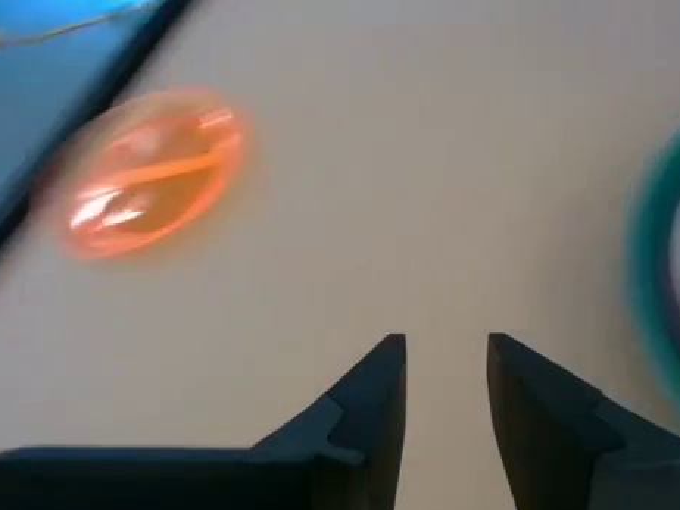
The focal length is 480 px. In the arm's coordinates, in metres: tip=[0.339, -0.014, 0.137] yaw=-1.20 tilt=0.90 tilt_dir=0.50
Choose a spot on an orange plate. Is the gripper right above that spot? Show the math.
Orange plate: pixel (153, 174)
Where the gripper would land: (472, 462)
Error right in the image ≈ -0.230 m
Error up in the image ≈ 0.217 m
Image right, in the arm's axes = (cos(yaw), sin(yaw)) = (cos(-1.20), sin(-1.20)) = (0.362, -0.932)
Image up, in the arm's axes = (-sin(yaw), cos(yaw)) = (0.932, 0.362)
Move = error right * image right + error up * image up = -0.230 * (0.362, -0.932) + 0.217 * (0.932, 0.362) = (0.119, 0.293) m
New position = tip + move = (0.339, -0.014) + (0.119, 0.293) = (0.458, 0.279) m
Length of the move = sqrt(0.119^2 + 0.293^2) = 0.316 m
Lined up (within 0.02 m)? 0.316 >= 0.02, so no
